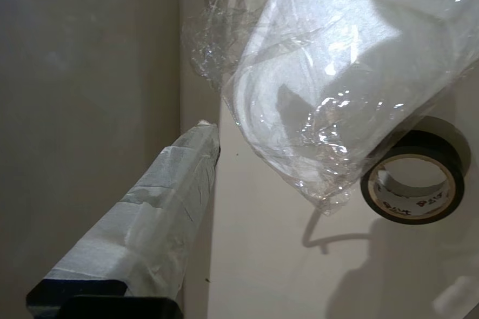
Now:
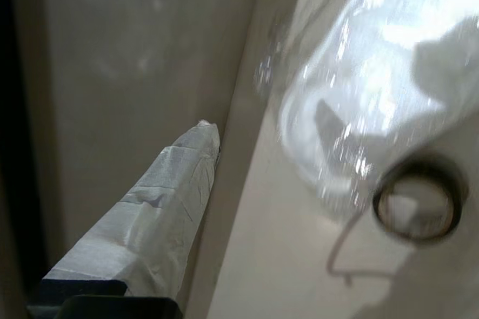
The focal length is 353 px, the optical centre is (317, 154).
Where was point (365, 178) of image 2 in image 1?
[346, 163]
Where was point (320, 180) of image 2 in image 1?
[294, 169]
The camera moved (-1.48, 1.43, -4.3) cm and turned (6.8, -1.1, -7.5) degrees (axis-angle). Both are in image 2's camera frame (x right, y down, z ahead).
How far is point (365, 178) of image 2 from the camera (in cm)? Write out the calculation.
Same point in image 1: (346, 163)
Lens distortion: small
With the camera's turn undone = (346, 163) rotated by (-6.8, 1.1, 7.5) degrees = (349, 209)
Disparity in y = 209 - 178 = 31 px
Pixels from centre = 209 - 154 = 55 px
Depth = (focal length * move down - pixels from centre * move ahead) / disparity = (353 * 1.43 - 55 * (-4.3)) / 31 = (504.79 - (-236.5)) / 31 = 741.29 / 31 = 23.9 cm
